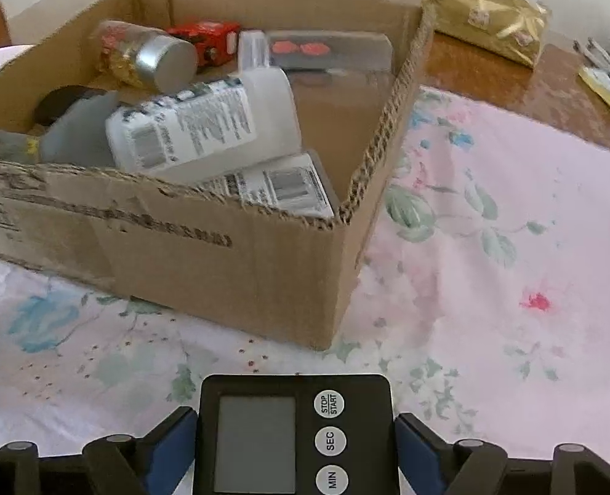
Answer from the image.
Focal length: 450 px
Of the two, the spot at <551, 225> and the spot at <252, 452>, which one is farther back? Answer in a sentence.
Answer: The spot at <551, 225> is farther.
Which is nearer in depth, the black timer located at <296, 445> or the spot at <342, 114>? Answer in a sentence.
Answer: I'd say the black timer located at <296, 445>.
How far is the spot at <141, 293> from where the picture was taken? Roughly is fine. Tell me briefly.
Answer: About 19 centimetres from the camera.
